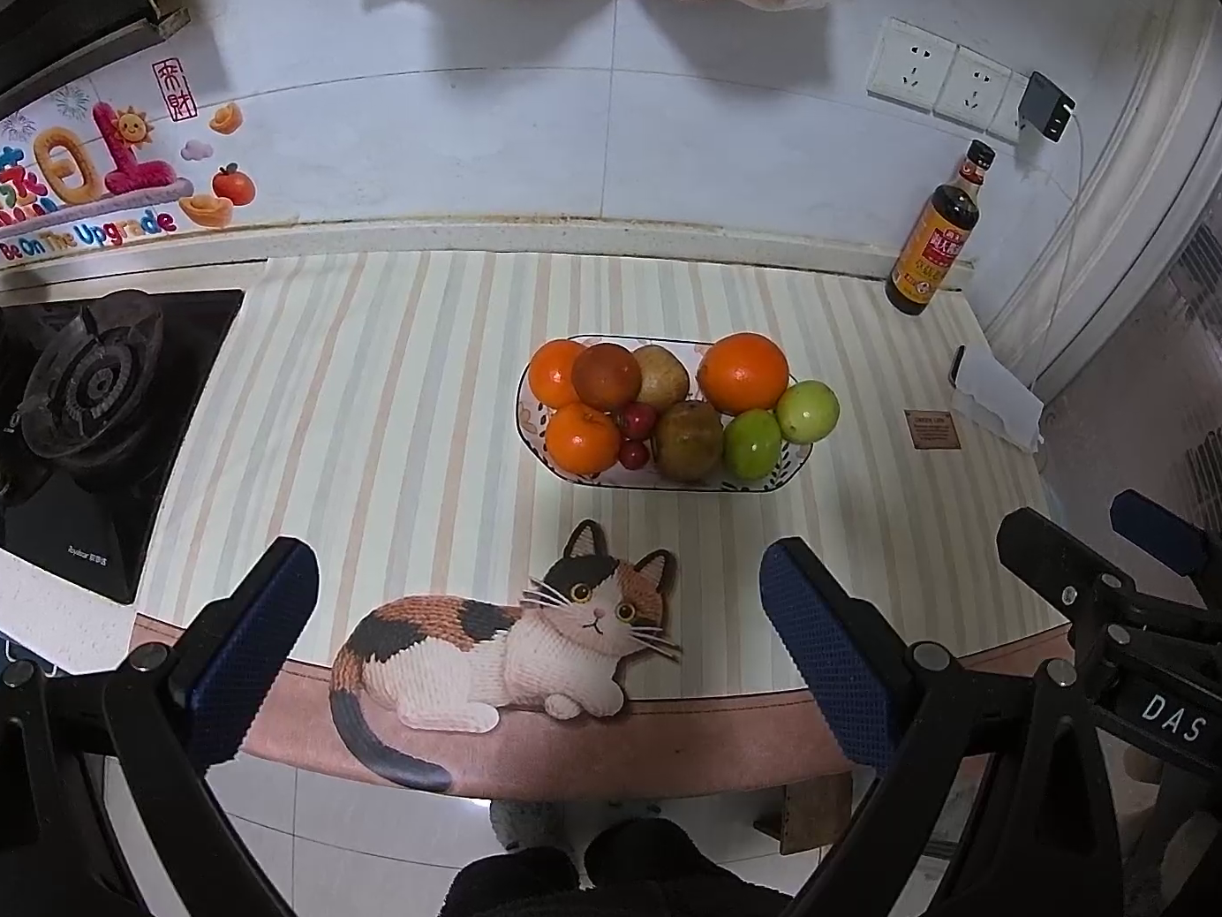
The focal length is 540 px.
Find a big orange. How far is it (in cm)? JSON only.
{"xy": [741, 375], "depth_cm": 43.6}
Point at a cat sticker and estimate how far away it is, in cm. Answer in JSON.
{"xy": [441, 662], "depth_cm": 37.4}
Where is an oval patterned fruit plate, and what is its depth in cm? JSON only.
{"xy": [530, 414], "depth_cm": 47.7}
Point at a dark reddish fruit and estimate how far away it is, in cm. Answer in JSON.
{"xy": [632, 458], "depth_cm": 44.5}
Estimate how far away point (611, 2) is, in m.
0.381
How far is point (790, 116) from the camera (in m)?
0.455
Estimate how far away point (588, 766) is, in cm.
32.6
